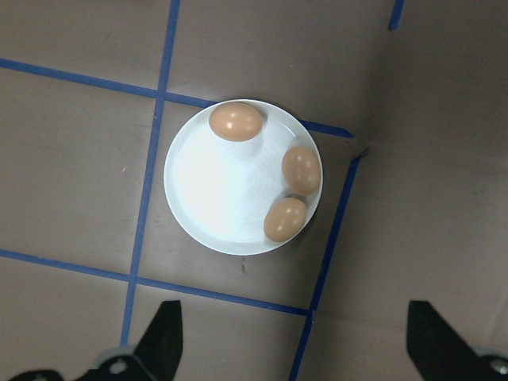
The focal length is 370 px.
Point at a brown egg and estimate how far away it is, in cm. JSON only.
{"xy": [235, 121], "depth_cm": 38.1}
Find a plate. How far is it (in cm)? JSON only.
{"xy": [223, 184], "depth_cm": 43.9}
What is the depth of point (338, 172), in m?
0.436
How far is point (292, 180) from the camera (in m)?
0.420
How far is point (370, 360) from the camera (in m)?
0.493
